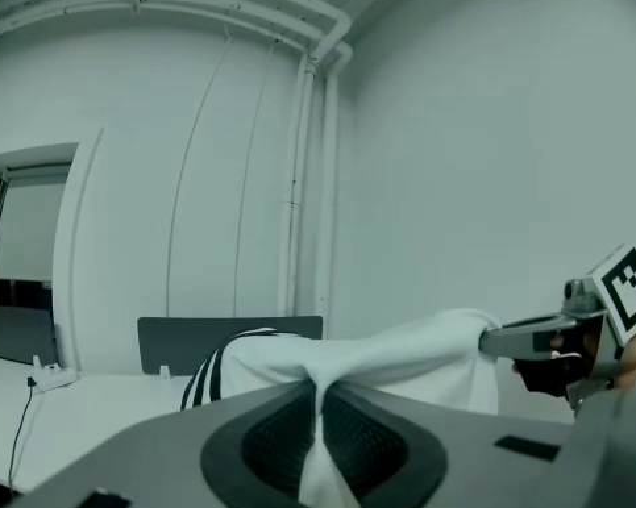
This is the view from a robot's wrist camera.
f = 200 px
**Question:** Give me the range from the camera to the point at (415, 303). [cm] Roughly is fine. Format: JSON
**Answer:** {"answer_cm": 83}

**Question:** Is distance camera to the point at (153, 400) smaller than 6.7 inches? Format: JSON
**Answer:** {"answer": false}

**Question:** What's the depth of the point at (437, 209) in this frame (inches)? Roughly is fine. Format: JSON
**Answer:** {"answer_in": 31}

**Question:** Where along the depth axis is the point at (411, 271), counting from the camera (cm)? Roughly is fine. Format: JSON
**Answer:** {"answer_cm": 88}

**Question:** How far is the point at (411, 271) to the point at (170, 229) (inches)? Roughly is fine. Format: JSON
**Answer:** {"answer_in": 43}

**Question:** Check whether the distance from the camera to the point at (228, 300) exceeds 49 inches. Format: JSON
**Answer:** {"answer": false}

